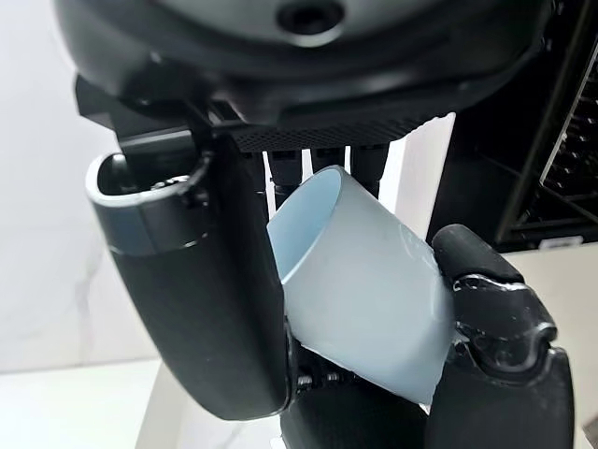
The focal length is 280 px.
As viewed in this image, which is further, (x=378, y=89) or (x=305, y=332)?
(x=305, y=332)

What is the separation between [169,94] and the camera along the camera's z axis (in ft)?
0.154

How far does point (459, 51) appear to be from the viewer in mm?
44

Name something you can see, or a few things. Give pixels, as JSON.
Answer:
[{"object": "cup", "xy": [360, 282]}]

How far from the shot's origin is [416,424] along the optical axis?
121 mm

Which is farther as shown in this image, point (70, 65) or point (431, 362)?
point (70, 65)

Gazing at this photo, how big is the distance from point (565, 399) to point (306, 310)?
81 millimetres

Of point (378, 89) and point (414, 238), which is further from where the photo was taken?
point (414, 238)

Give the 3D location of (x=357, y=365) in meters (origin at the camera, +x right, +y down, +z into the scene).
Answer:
(0.023, 0.049, 0.106)

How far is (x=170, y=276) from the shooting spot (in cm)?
6.1

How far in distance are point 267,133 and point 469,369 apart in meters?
0.105

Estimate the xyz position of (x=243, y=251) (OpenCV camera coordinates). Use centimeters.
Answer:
(-1.3, 0.4, 6.7)

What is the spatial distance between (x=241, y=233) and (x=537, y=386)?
0.326 feet

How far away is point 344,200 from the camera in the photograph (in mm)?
87

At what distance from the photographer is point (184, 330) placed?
7.0cm

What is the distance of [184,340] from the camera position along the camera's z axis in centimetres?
7.2

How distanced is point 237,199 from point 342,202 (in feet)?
0.117

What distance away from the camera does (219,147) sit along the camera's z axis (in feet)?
0.197
